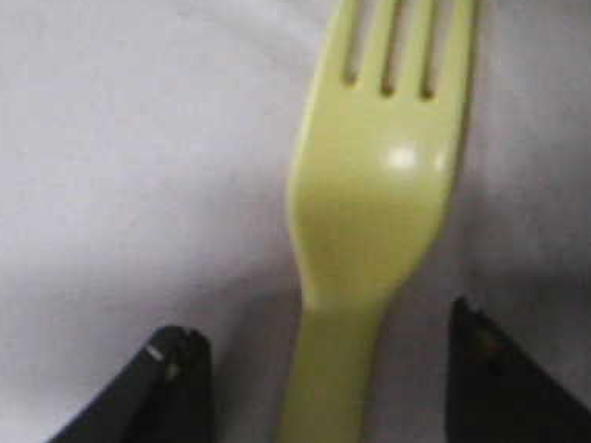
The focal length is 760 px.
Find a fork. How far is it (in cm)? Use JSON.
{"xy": [361, 251], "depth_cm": 11.8}
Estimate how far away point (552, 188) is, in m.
0.120
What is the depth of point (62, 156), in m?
0.127
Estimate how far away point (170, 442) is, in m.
0.092
